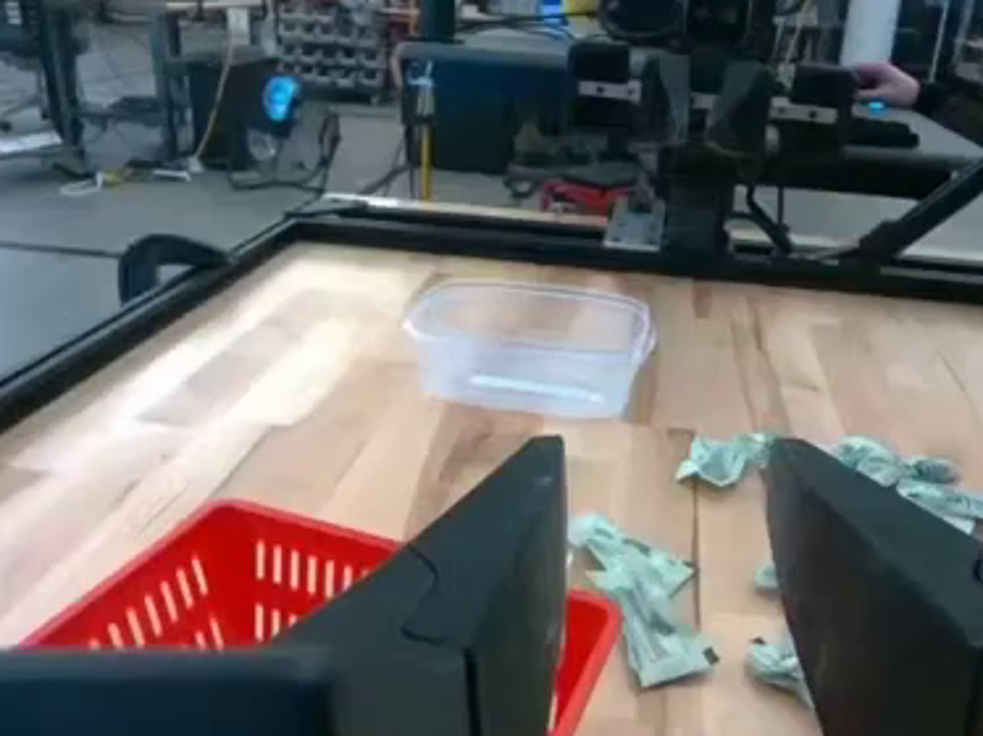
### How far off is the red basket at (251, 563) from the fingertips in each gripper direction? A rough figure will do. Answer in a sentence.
Relative to the gripper's fingertips, the red basket at (251, 563) is positioned 13 cm left, 13 cm down and 16 cm forward.

